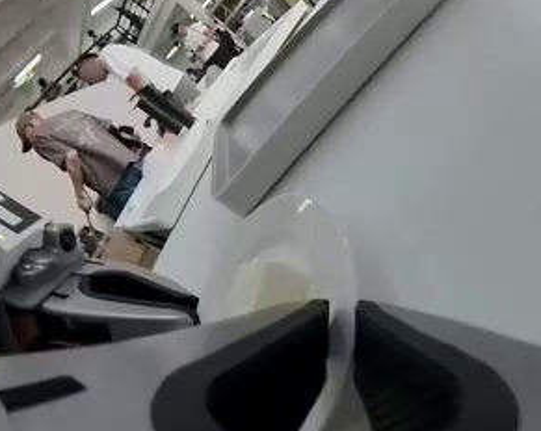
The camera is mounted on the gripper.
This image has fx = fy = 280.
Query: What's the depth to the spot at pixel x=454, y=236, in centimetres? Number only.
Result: 9.3
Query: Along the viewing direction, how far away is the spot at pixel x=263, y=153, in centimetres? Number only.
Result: 22.1
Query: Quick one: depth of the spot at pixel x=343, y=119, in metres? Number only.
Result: 0.199
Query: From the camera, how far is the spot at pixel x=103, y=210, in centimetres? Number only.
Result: 402.9
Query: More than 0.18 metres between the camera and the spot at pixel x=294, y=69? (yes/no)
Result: Yes
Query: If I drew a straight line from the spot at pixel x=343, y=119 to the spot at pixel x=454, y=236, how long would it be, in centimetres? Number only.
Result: 13.6
